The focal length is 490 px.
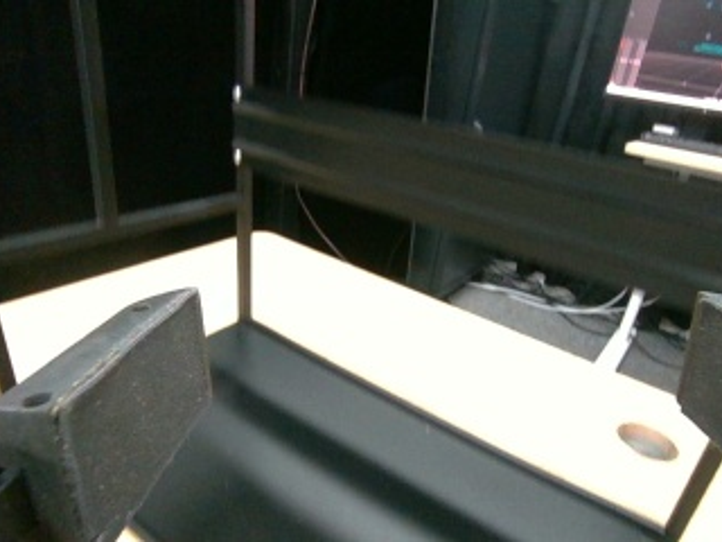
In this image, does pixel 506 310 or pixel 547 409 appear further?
pixel 506 310

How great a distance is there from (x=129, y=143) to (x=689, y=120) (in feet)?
5.25

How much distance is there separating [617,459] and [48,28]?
1.08m

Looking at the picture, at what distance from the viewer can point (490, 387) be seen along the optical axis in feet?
1.13

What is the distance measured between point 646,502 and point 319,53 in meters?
1.38

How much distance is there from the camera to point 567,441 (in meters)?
0.30

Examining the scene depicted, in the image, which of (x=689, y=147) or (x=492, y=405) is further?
(x=689, y=147)

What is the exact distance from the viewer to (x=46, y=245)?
27.0 centimetres

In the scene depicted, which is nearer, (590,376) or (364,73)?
(590,376)

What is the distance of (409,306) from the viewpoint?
0.44 metres

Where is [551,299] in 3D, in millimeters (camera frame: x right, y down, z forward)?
(787, 116, 1964)

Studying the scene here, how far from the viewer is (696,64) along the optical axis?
54.86 inches

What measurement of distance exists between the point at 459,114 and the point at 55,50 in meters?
1.17

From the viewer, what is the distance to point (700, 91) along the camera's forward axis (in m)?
1.41

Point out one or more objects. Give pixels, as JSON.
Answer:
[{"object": "shelf", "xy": [314, 441]}]

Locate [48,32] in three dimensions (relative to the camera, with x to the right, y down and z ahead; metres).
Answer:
(-0.550, -0.422, 0.908)

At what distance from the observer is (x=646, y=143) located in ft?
4.33

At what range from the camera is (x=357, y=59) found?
1.47 meters
